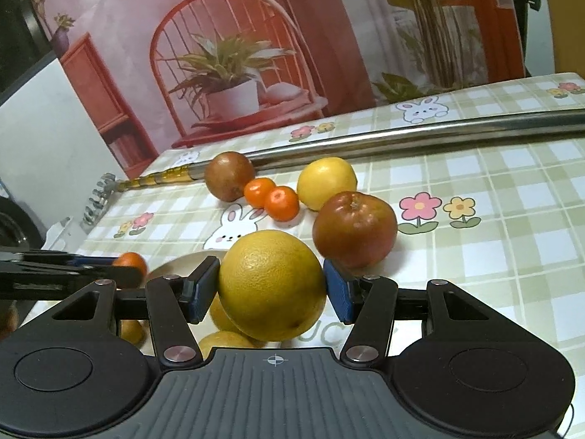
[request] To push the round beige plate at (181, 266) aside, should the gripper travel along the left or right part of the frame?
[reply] left
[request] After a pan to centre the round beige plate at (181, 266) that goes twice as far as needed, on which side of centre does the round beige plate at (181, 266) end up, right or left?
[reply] right
